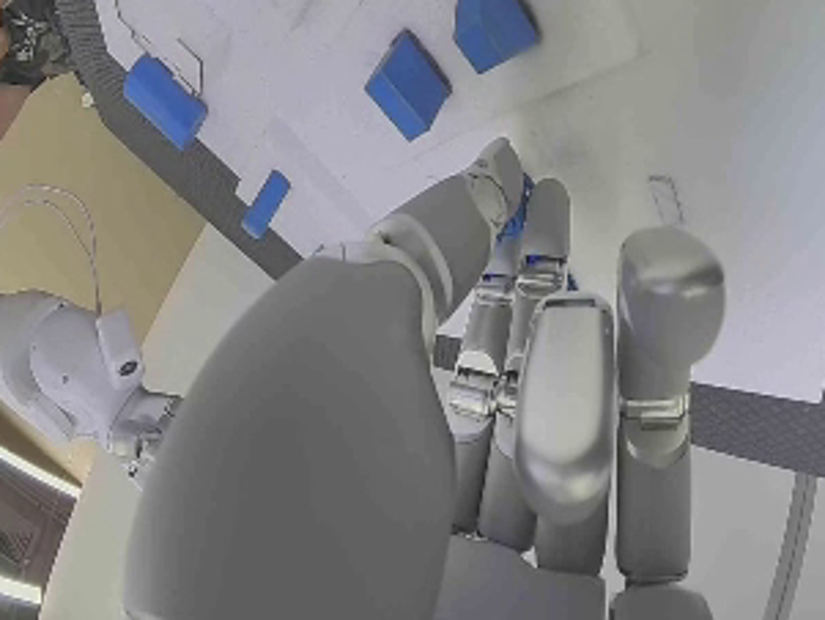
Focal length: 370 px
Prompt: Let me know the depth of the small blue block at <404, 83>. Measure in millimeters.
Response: around 103 millimeters

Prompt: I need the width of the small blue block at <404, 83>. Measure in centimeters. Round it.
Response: around 2 centimeters

